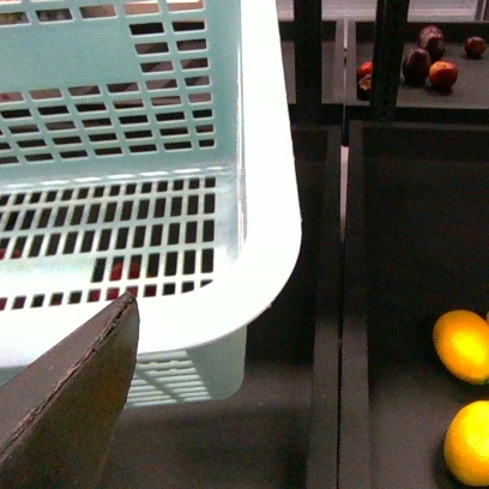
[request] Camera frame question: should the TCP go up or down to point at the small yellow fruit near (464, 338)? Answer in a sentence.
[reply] Go down to aim at the small yellow fruit near (464, 338).
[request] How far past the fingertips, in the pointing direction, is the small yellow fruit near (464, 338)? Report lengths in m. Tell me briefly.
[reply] Roughly 0.280 m.
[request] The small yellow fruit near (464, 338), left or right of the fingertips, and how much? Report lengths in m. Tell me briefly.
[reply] 0.165 m right, more or less.
